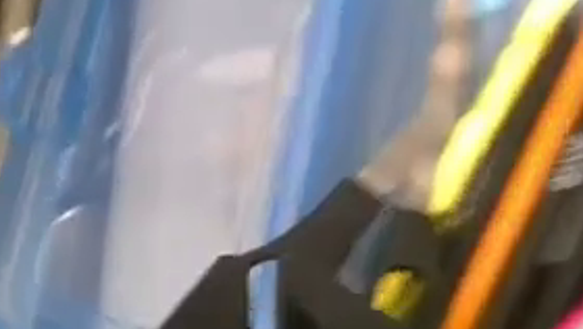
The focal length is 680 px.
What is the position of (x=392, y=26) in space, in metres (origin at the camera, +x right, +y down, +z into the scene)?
(0.040, -0.058, 0.290)

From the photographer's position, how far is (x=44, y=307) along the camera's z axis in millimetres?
327

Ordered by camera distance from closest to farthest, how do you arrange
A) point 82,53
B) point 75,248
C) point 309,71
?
1. point 309,71
2. point 75,248
3. point 82,53

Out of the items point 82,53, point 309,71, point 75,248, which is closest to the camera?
point 309,71

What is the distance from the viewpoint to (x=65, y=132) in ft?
1.163

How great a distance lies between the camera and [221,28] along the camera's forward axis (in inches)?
12.94

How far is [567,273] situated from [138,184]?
18.8 centimetres

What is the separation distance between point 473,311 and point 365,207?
5.6 centimetres

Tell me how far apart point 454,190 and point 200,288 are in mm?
183

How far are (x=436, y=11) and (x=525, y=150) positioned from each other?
70 mm

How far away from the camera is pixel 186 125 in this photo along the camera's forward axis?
0.323 m

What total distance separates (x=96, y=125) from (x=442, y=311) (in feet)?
0.648

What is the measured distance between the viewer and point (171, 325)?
79 millimetres

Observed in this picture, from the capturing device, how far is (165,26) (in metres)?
0.345

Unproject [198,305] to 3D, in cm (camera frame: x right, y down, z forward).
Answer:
(-1.2, 1.8, 8.5)

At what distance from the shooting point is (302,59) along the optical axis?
302 millimetres

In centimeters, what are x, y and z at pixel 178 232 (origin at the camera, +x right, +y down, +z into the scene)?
(-5.3, 3.1, 30.7)

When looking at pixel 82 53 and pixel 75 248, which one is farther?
pixel 82 53

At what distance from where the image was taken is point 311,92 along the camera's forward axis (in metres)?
0.291

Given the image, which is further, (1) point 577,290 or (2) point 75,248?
(2) point 75,248

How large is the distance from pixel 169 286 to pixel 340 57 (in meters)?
0.125

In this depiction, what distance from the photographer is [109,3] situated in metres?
0.368
